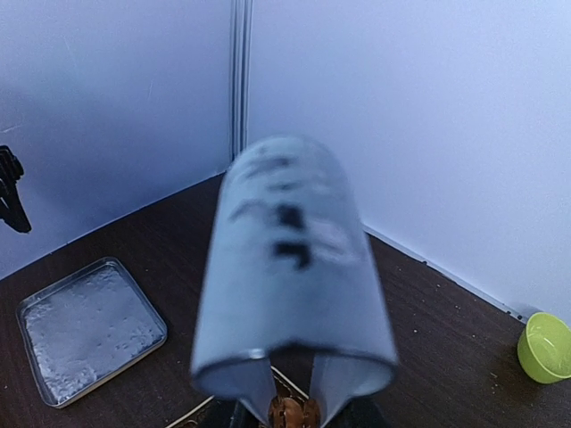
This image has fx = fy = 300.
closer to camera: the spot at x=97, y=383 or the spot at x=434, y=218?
spot at x=97, y=383
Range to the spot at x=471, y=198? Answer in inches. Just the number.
16.0
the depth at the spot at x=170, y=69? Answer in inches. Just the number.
19.7
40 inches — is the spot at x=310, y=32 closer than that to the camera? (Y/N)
Y
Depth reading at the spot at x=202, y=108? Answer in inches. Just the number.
23.6
